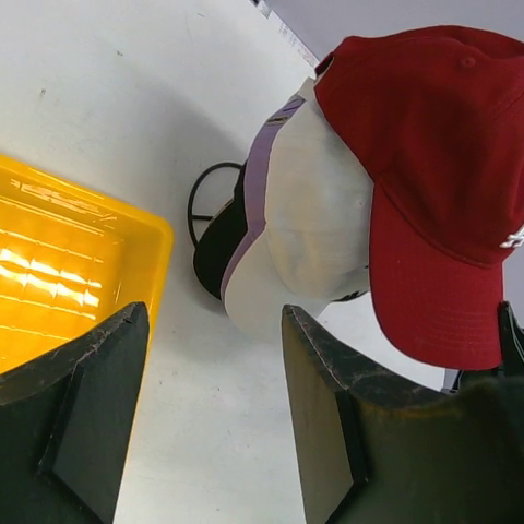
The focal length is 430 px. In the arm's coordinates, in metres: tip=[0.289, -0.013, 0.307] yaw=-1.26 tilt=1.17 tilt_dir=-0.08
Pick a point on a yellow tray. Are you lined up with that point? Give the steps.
Yellow tray: pixel (12, 259)
Where the gripper would land if lowered straight down: (1, 320)
Gap right in the image ≈ 0.005 m
Gap up in the image ≈ 0.053 m
Image right, in the arm's axes = (cos(yaw), sin(yaw)) = (cos(-1.26), sin(-1.26)) = (0.306, -0.952)
Image up, in the arm's axes = (-sin(yaw), cos(yaw)) = (0.952, 0.306)
Move = gap right × image right + gap up × image up = 0.005 × (0.306, -0.952) + 0.053 × (0.952, 0.306) = (0.052, 0.011) m
Target = tip + move = (0.289, -0.013) + (0.052, 0.011) = (0.341, -0.002) m
Length of the move = √(0.052² + 0.011²) = 0.053 m
Lined up (within 0.02 m)? 0.053 ≥ 0.02, so no
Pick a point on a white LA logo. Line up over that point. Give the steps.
White LA logo: pixel (514, 240)
Where the gripper would land if lowered straight down: (1, 320)
Gap right in the image ≈ 0.233 m
Gap up in the image ≈ 0.051 m
Image right, in the arm's axes = (cos(yaw), sin(yaw)) = (cos(-1.26), sin(-1.26)) = (0.306, -0.952)
Image up, in the arm's axes = (-sin(yaw), cos(yaw)) = (0.952, 0.306)
Move = gap right × image right + gap up × image up = 0.233 × (0.306, -0.952) + 0.051 × (0.952, 0.306) = (0.120, -0.206) m
Target = tip + move = (0.289, -0.013) + (0.120, -0.206) = (0.409, -0.219) m
Length of the move = √(0.120² + (-0.206)²) = 0.238 m
Lined up to begin with (within 0.02 m)? 0.238 ≥ 0.02, so no
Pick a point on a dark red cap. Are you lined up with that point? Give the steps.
Dark red cap: pixel (459, 117)
Where the gripper would land if lowered straight down: (1, 320)
Gap right in the image ≈ 0.170 m
Gap up in the image ≈ 0.120 m
Image right, in the arm's axes = (cos(yaw), sin(yaw)) = (cos(-1.26), sin(-1.26)) = (0.306, -0.952)
Image up, in the arm's axes = (-sin(yaw), cos(yaw)) = (0.952, 0.306)
Move = gap right × image right + gap up × image up = 0.170 × (0.306, -0.952) + 0.120 × (0.952, 0.306) = (0.166, -0.125) m
Target = tip + move = (0.289, -0.013) + (0.166, -0.125) = (0.455, -0.138) m
Length of the move = √(0.166² + (-0.125)²) = 0.208 m
Lined up (within 0.02 m)? 0.208 ≥ 0.02, so no
